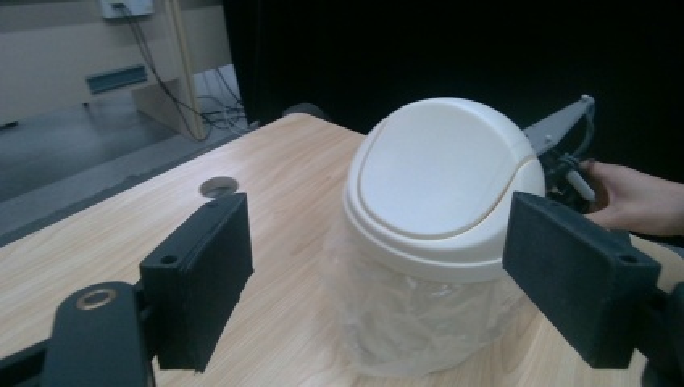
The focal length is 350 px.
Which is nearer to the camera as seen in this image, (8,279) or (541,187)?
(541,187)

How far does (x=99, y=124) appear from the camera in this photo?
1.73 metres

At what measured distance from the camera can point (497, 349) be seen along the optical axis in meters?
0.30

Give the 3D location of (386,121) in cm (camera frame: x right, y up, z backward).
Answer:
(3.1, 5.0, -24.4)

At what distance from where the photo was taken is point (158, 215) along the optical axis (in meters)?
0.41

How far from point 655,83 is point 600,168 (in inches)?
22.87

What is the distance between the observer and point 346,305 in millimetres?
259

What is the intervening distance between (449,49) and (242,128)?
112.9 centimetres

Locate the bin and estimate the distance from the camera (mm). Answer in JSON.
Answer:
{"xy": [441, 173], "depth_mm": 209}

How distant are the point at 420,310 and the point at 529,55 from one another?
854 mm

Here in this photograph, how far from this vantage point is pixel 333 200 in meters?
0.45

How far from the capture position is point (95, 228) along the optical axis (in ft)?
1.27

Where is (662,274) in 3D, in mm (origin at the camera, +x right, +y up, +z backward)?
(354, -90, -384)

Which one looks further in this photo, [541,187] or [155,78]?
[155,78]

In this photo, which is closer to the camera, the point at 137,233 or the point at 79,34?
the point at 137,233

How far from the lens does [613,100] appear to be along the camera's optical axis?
2.505ft

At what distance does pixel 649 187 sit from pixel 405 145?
9.34 inches

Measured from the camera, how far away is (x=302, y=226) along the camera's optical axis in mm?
409
